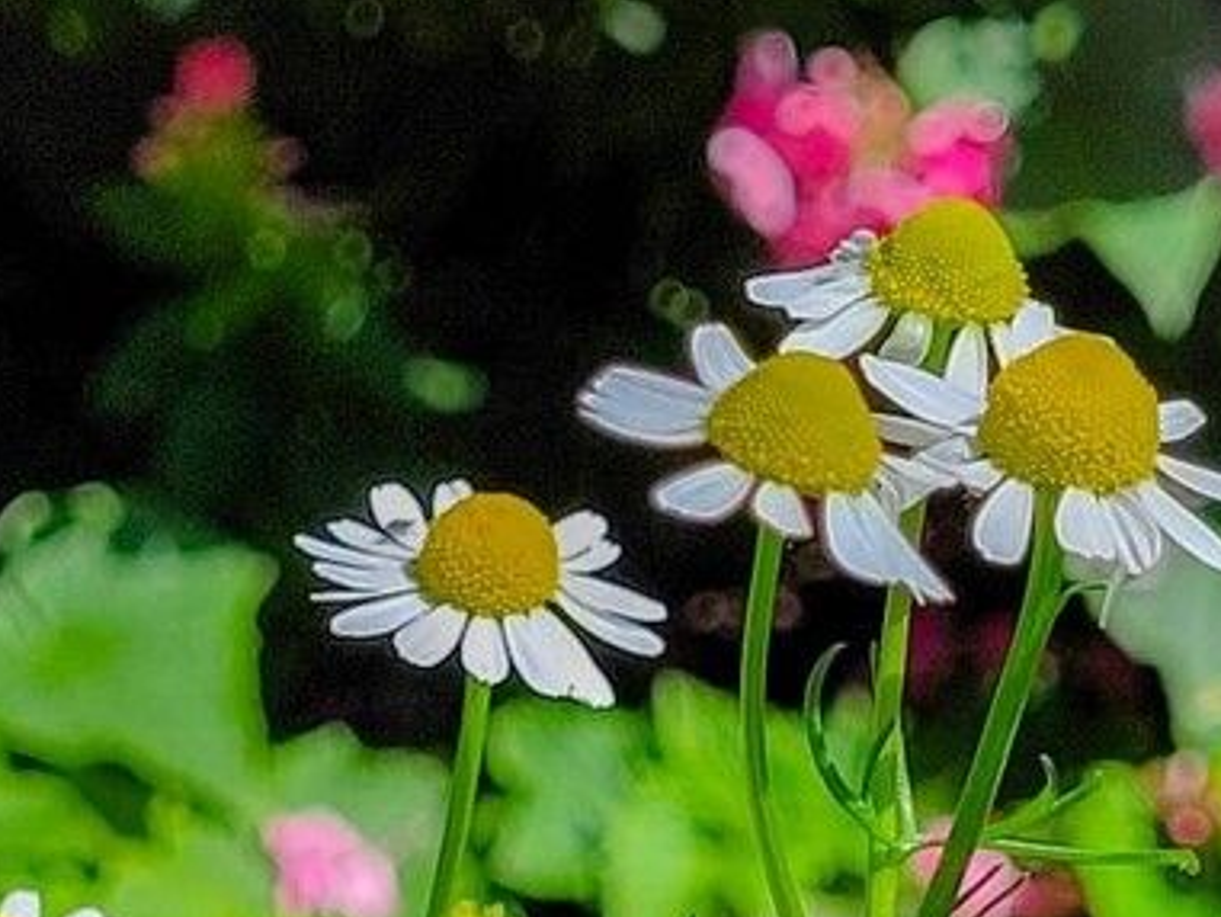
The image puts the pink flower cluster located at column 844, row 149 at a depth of 54 centimeters.
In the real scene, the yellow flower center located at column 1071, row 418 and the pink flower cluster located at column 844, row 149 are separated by 32 centimeters, point to point.
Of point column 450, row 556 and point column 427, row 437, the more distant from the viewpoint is point column 427, row 437.
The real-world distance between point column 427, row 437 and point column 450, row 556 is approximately 36 centimeters.
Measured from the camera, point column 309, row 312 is 59 centimeters away.
